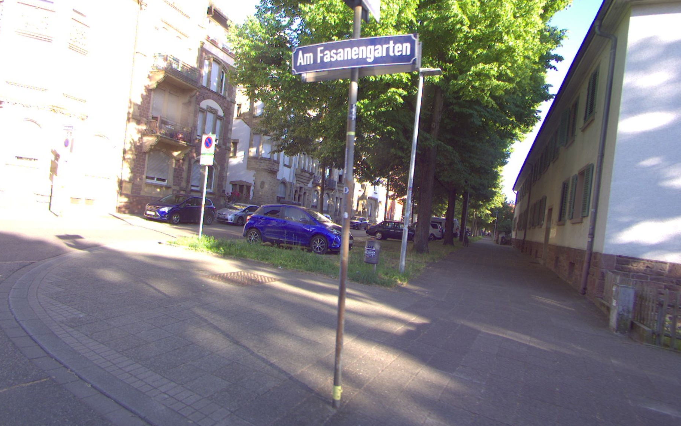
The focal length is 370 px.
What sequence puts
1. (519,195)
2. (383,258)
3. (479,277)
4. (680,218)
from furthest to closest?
(519,195), (383,258), (479,277), (680,218)

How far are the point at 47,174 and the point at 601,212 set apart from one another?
70.7 ft

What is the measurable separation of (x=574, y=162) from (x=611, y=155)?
422cm

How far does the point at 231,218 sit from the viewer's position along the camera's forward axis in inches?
942

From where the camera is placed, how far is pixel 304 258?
926 centimetres

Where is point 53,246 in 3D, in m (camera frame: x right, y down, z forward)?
(-6.73, 0.76, 8.61)

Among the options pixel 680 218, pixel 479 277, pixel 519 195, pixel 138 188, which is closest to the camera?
pixel 680 218

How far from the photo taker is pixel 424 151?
14139mm

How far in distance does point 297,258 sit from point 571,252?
814 cm

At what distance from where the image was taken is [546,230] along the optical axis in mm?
16566

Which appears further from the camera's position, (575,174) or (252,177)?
(252,177)

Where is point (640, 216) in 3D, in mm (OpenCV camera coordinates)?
(6416, 76, 7901)

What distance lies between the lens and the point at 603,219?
8.47 metres

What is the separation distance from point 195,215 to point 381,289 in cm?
1646

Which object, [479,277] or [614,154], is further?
[479,277]

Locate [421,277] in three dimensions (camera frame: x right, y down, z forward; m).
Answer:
(2.01, 1.53, 9.08)

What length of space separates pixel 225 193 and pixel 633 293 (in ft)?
87.2

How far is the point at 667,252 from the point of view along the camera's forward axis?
7.68 m

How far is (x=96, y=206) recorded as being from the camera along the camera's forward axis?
19.3 meters

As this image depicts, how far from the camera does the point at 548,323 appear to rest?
600 cm

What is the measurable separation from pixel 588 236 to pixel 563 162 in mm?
5955

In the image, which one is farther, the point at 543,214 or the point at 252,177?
the point at 252,177

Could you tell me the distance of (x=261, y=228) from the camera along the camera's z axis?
12.7 metres
